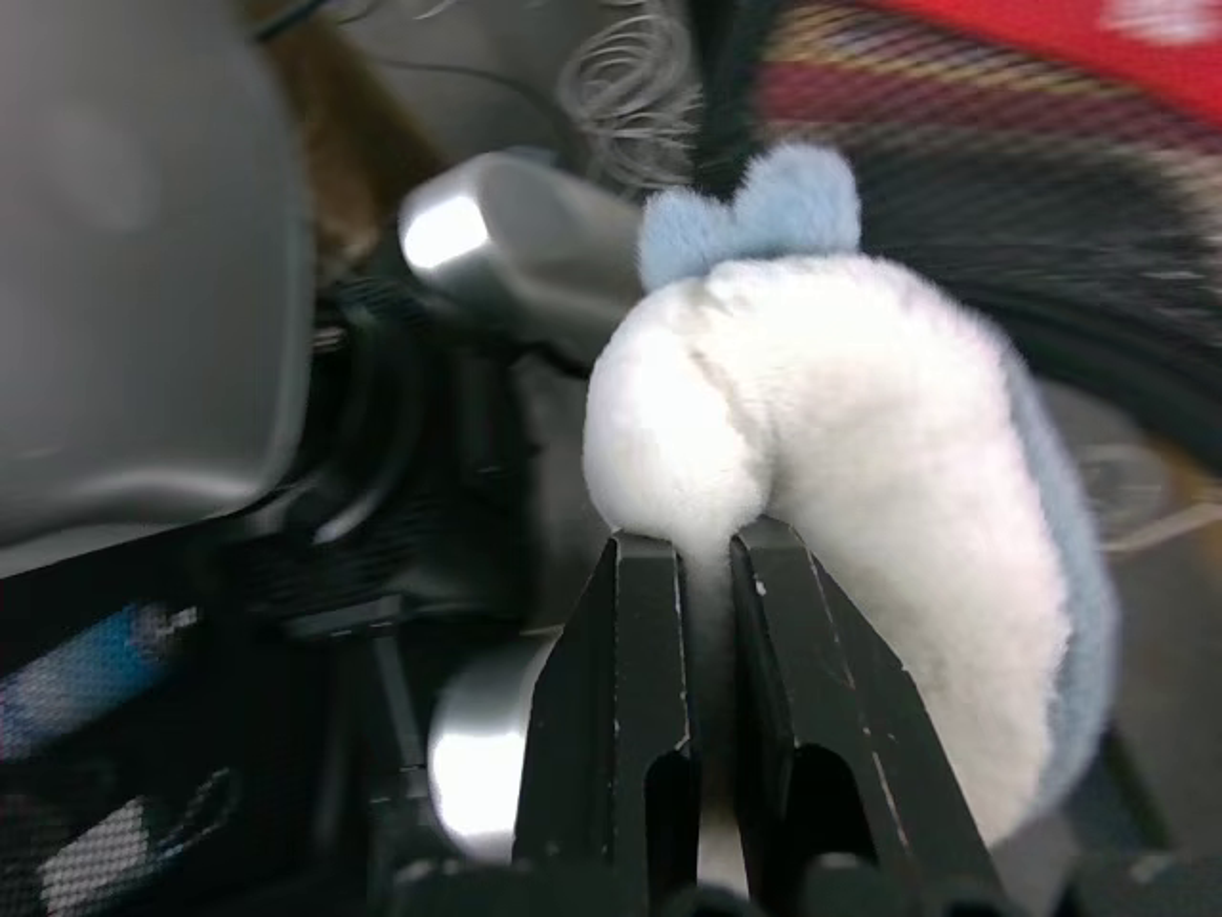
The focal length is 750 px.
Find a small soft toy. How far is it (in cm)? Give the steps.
Location: (795, 381)
Edge pixels: (693, 193), (1003, 835)
Size in the image = √((1003 − 693)² + (835 − 193)²) = 713 px
Real size ≈ 9.7 cm
Distance = focal length × real size / size in the image = 750 × 9.7 / 713 = 10.2 cm
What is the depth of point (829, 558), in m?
0.099
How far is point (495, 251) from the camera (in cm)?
34.4
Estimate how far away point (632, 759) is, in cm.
6.1
